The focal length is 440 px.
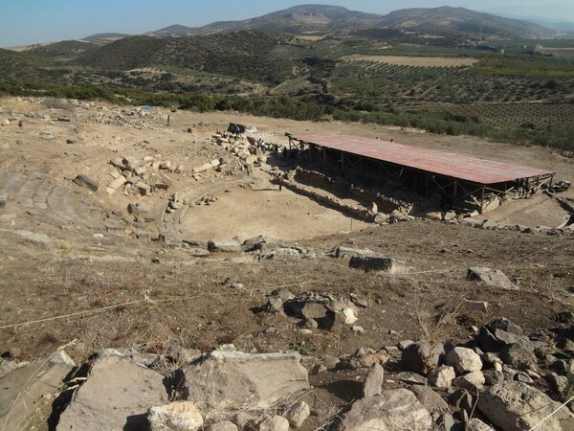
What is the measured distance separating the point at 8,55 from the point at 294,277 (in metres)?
80.6

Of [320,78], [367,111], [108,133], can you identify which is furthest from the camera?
[320,78]

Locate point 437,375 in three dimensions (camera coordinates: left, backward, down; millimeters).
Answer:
(-1454, -4246, 1546)

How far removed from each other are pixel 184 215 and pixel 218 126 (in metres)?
15.8

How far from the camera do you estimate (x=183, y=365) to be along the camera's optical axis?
4.42m

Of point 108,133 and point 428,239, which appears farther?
point 108,133

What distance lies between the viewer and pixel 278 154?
26578 millimetres

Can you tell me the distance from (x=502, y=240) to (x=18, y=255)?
36.0 ft

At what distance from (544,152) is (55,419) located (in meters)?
26.8

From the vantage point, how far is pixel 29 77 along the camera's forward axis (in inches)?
2136

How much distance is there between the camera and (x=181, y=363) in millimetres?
4801

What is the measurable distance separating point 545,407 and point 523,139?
27.0 metres

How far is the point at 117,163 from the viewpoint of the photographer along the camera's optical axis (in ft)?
61.2

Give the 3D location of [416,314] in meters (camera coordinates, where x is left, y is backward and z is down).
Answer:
(-1.91, -6.49, 1.46)

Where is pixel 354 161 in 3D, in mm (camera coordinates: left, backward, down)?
(-3424, -22344, -2744)

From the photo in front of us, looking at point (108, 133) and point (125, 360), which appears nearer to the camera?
point (125, 360)

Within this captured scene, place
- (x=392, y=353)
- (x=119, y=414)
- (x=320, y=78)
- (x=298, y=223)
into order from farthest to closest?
(x=320, y=78) → (x=298, y=223) → (x=392, y=353) → (x=119, y=414)

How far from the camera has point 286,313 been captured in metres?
6.43

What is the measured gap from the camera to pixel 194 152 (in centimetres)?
2250

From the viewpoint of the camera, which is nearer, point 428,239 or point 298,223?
point 428,239

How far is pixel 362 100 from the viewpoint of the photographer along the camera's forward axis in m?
55.8

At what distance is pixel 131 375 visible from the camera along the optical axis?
4180 mm

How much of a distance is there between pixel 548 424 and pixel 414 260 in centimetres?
625
